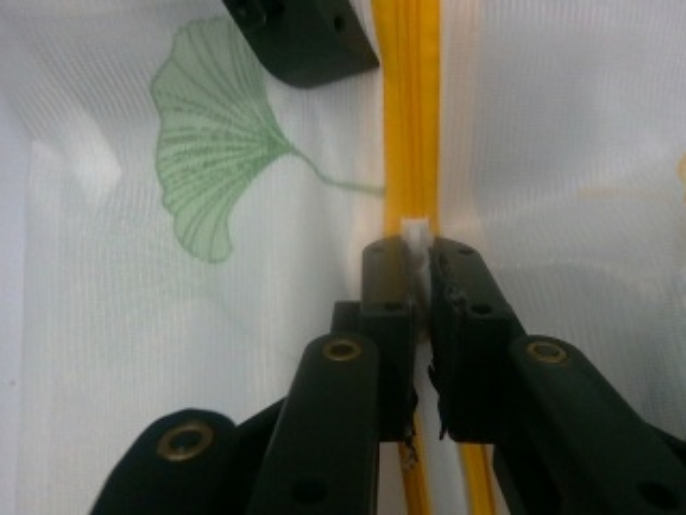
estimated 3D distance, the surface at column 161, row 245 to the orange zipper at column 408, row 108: 6.2 centimeters
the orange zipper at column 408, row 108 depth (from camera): 9.7 centimeters
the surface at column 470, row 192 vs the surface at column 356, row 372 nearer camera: The surface at column 356, row 372
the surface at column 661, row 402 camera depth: 9.3 centimeters
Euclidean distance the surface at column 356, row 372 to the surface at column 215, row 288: 5.1 centimeters
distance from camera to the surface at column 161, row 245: 10.7 centimeters
